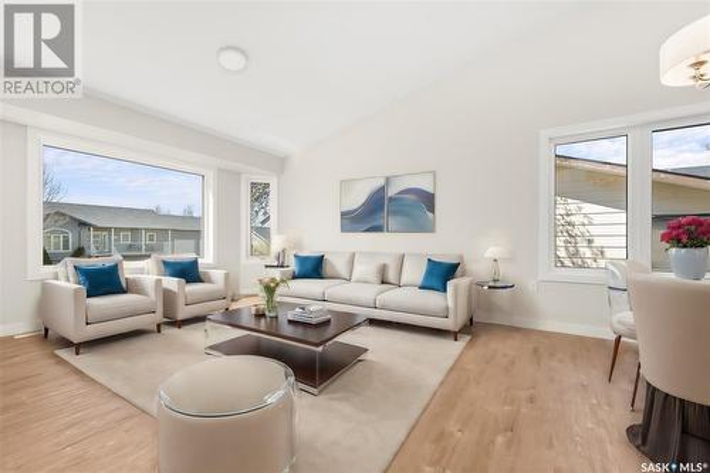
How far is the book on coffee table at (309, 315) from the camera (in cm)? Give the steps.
Opposite edges: (286, 315), (331, 315)
True size: about 38.5 cm
Size in the image = 331 - 286 = 45 px
Focal length: about 320 px
Depth = focal length * true size / size in the image = 320 * 38.5 / 45 = 273.8 cm
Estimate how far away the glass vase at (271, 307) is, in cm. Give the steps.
Opposite edges: (270, 295), (271, 317)
True size: about 19.9 cm
Size in the image = sqrt((271 - 270)^2 + (317 - 295)^2) = 22 px
Depth = focal length * true size / size in the image = 320 * 19.9 / 22 = 289.5 cm
